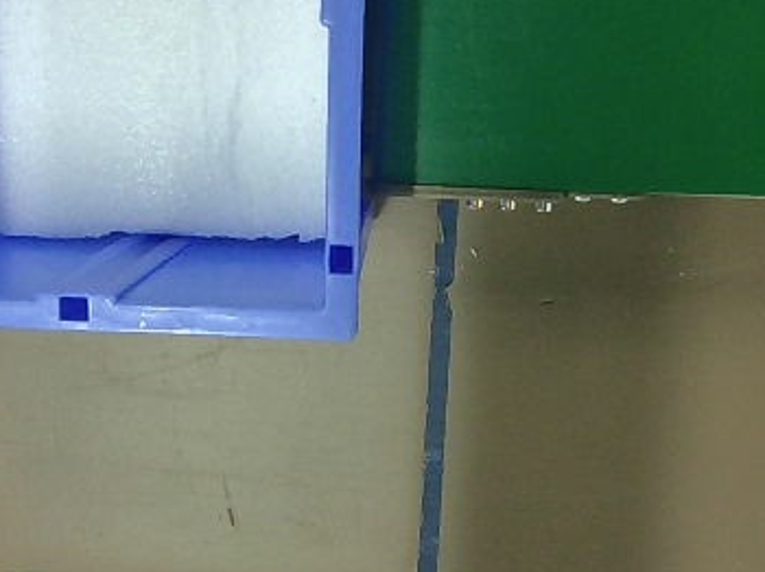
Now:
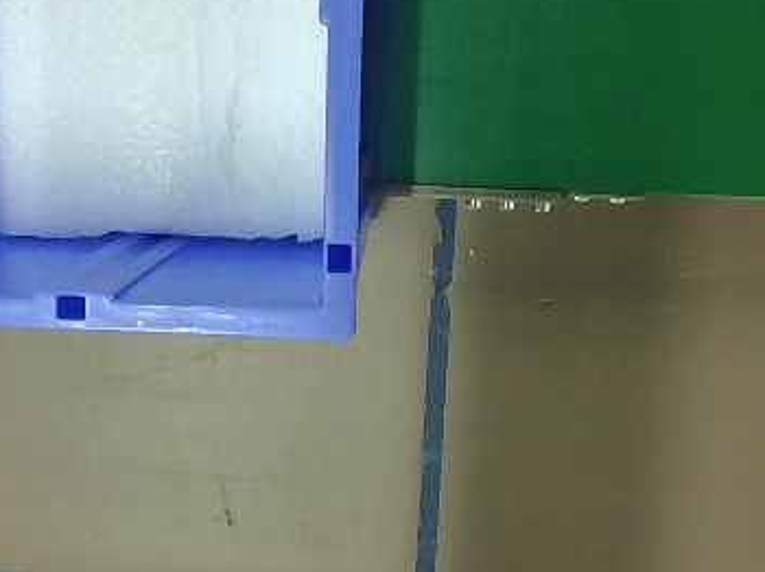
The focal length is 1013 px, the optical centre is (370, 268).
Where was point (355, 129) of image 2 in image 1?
[356, 130]
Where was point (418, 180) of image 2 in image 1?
[419, 180]
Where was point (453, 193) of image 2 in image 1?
[454, 193]
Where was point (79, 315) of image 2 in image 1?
[82, 316]
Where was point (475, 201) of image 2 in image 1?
[476, 202]
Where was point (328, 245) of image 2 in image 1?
[330, 245]
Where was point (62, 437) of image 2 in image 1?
[64, 437]
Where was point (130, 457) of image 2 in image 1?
[132, 456]
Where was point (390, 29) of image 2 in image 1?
[390, 30]
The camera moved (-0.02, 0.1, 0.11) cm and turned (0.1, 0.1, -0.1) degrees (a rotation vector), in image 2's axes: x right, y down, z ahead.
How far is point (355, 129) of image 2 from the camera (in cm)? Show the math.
Same point in image 1: (356, 130)
Lens distortion: small
With the camera's turn undone = (356, 130) rotated by (-0.1, -0.1, 0.1) degrees = (354, 132)
Parallax in y = 132 - 129 = 3 px, too small to triangulate
Depth by eye ≈ 35.1 cm
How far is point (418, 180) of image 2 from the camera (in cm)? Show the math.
Same point in image 1: (419, 180)
Lens distortion: small
With the camera's turn undone = (419, 180) rotated by (-0.1, -0.1, 0.1) degrees = (417, 182)
Parallax in y = 182 - 180 = 2 px, too small to triangulate
Depth by eye ≈ 41.1 cm
